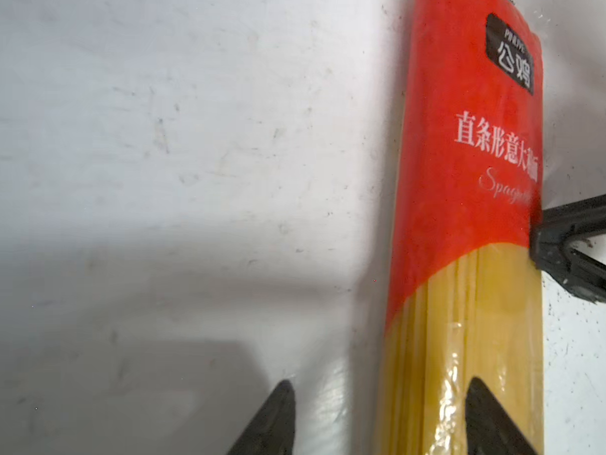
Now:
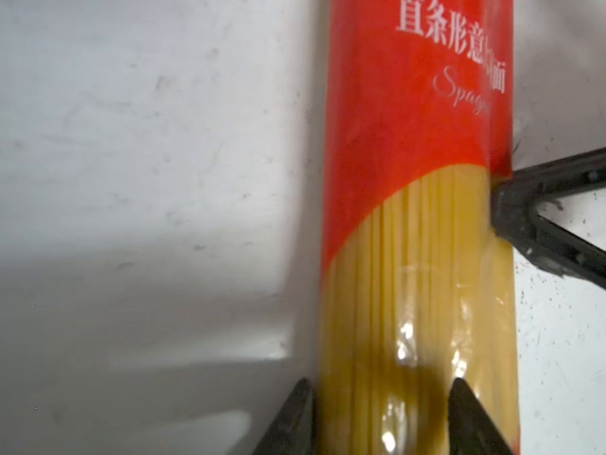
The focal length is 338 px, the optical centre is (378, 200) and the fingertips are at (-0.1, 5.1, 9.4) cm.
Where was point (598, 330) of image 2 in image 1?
out of view
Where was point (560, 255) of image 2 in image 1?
[592, 284]
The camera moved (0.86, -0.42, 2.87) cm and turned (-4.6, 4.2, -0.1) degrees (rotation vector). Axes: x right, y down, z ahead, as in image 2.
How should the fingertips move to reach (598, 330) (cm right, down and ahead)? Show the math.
Match in image 1: out of view, so can't triangulate
Depth ~ 22.5 cm
Right of the camera ~ 14.7 cm
Down from the camera ~ 8.1 cm
From the fingertips = (right, down, depth) - fingertips = (14.7, 8.1, 22.5) - (-0.1, 5.1, 9.4) = (14.8, 3.0, 13.1) cm
Would the fingertips close on that exact spot? no
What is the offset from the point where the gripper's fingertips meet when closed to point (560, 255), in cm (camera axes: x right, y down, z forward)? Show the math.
Match in image 1: (592, 284)
Lens distortion: small
Corrected for the turn = (592, 284) rotated by (4.6, -4.2, 0.1) degrees = (556, 253)
Parallax in x = 556 - 560 = -4 px, too small to triangulate
Depth ~ 11.4 cm
Right of the camera ~ 6.1 cm
Down from the camera ~ 1.7 cm
From the fingertips = (right, down, depth) - fingertips = (6.1, 1.7, 11.4) - (-0.1, 5.1, 9.4) = (6.2, -3.4, 2.0) cm
Would the fingertips close on that exact spot? no
